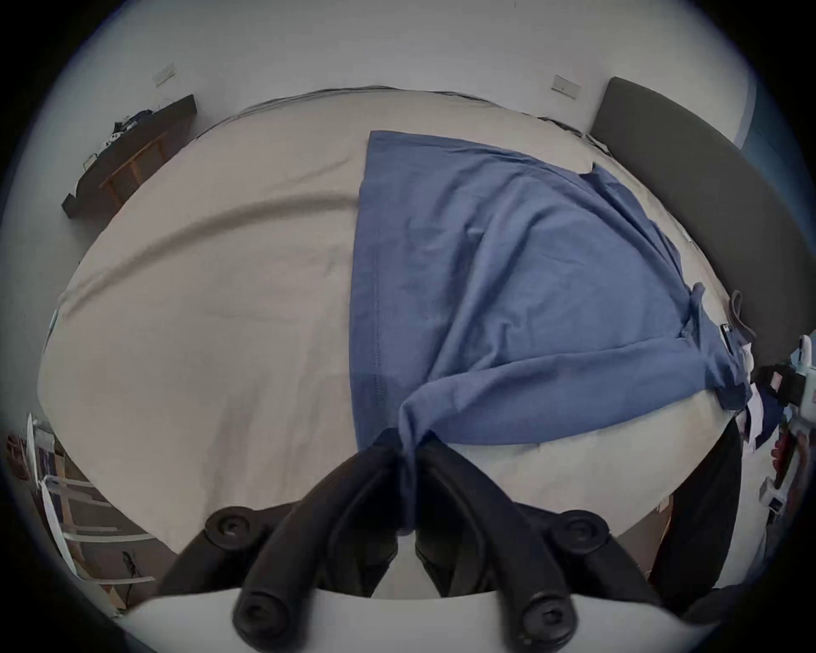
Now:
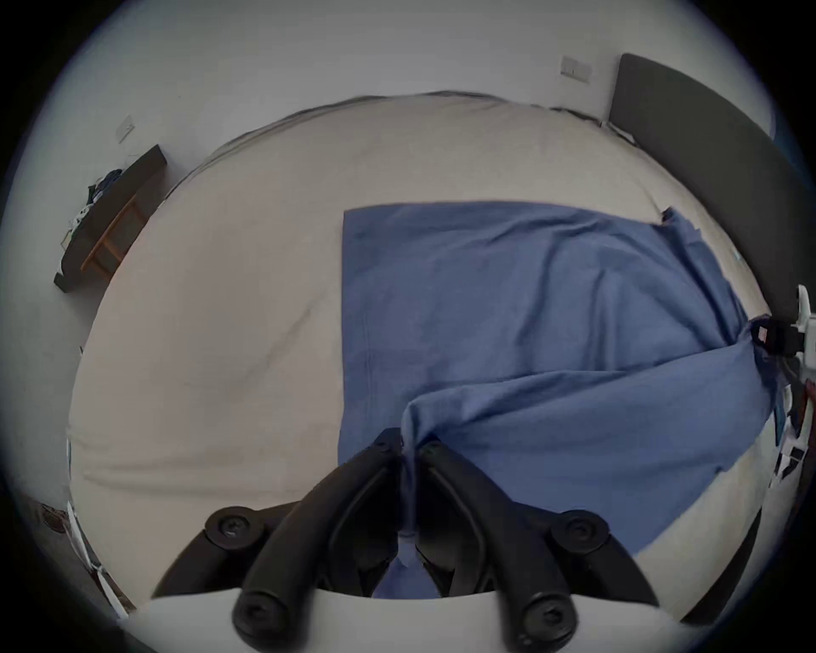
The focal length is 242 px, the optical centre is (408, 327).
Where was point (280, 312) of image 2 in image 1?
[330, 160]
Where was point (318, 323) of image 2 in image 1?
[353, 162]
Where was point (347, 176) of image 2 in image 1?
[371, 124]
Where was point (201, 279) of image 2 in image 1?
[263, 156]
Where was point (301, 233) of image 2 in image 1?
[342, 140]
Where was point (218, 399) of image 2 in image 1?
[279, 186]
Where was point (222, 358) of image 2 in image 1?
[285, 174]
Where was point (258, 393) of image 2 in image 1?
[312, 180]
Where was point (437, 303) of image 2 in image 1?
[420, 161]
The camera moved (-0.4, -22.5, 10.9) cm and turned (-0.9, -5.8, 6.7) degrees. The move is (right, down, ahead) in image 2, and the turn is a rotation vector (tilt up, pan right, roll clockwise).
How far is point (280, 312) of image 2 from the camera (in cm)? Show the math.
Same point in image 1: (330, 160)
Lens distortion: too large to triangulate
Depth by eye ≈ 18.9 cm
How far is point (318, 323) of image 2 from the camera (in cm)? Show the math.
Same point in image 1: (353, 162)
Lens distortion: too large to triangulate
Depth by eye ≈ 18.1 cm
